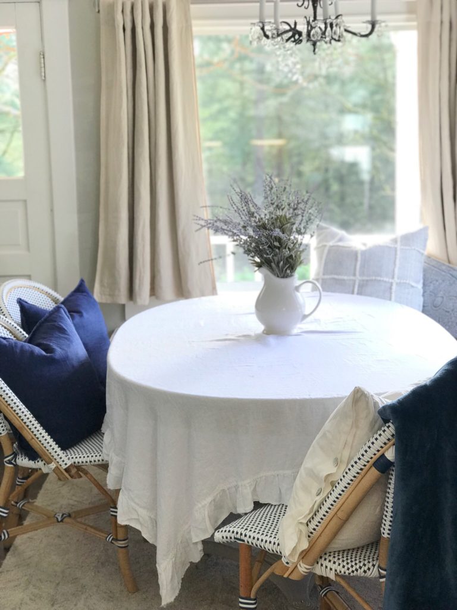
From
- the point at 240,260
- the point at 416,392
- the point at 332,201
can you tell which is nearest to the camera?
the point at 416,392

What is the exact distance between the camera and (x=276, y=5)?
2.39 m

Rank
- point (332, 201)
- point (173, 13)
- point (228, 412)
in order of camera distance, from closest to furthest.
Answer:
point (228, 412)
point (173, 13)
point (332, 201)

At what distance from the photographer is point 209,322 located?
2516mm

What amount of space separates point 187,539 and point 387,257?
76.6 inches

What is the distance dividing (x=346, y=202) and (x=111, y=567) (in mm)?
4637

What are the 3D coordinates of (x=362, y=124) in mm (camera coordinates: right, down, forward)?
(1200, -1617, 6070)

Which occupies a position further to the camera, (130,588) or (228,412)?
(130,588)

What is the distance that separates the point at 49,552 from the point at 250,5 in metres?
2.79

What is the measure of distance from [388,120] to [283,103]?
0.96m

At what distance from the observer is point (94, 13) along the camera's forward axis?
3.45 m

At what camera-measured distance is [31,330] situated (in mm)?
2408

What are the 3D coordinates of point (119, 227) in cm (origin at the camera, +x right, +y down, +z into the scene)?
(-56, -40, 348)

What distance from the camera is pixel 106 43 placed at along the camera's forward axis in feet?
11.2

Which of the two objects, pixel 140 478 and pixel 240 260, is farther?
pixel 240 260

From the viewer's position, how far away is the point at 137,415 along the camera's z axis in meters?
1.80

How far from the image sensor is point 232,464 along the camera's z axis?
5.66 ft

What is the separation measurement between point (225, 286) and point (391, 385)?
2.23m

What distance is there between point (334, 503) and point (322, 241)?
218 cm

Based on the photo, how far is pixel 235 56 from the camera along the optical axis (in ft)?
18.9

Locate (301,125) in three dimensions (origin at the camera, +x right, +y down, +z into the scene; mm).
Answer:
(659, -1621, 6105)

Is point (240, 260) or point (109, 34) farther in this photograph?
point (240, 260)

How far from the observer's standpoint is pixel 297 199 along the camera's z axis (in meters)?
2.22
